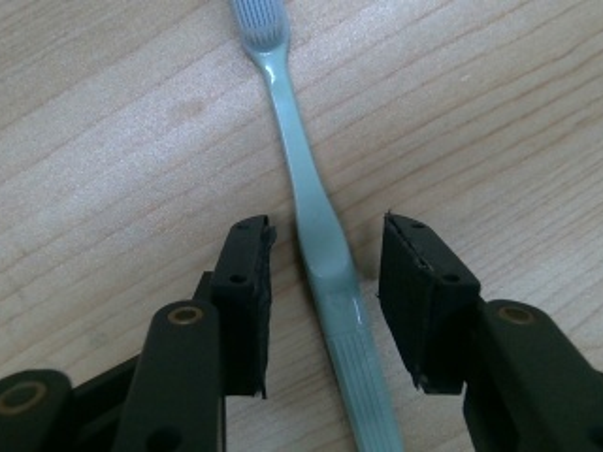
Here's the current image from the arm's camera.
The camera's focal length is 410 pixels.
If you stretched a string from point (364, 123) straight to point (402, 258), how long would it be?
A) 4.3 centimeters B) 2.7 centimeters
A
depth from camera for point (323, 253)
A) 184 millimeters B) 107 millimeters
B
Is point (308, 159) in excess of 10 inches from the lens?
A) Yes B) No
B
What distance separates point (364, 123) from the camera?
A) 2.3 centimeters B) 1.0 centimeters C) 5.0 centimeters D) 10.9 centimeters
D
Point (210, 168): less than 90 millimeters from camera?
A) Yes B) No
B
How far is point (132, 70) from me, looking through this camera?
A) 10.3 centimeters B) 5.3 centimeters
A
